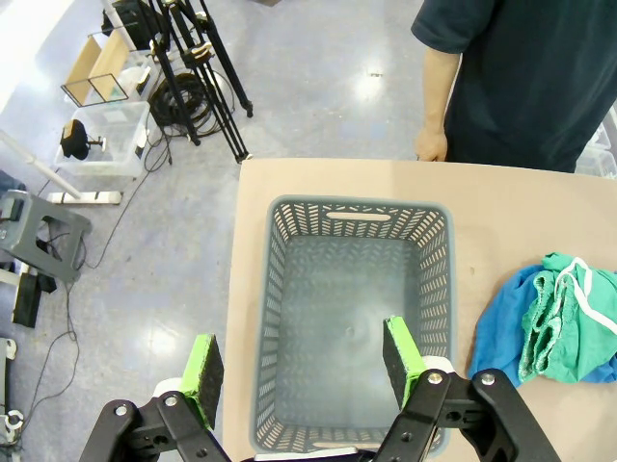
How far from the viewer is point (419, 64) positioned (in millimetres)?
1708

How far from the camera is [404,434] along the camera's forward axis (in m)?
0.08

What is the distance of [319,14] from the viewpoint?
73.42 inches

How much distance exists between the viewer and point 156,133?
163.5cm

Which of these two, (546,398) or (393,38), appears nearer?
(546,398)

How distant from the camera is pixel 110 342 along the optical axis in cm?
133.4

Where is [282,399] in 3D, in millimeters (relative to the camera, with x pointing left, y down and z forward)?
(35, 234, 456)

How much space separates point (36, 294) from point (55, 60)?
2.01m

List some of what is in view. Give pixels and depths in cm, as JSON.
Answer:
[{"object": "shorts", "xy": [578, 319], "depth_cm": 41.1}]

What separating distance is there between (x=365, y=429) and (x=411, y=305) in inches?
7.56

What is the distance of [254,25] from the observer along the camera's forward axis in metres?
1.86

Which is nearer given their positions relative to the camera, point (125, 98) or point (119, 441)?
point (119, 441)

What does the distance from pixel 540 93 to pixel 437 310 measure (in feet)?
1.43

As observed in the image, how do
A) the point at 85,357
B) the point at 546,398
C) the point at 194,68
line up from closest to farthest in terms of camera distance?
the point at 546,398 < the point at 194,68 < the point at 85,357

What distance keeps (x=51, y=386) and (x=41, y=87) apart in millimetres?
2196

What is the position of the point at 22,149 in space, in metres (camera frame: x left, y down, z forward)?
(1.178, -0.355, 1.061)

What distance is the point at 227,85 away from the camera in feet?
5.62

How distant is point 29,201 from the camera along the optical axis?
1.12 m
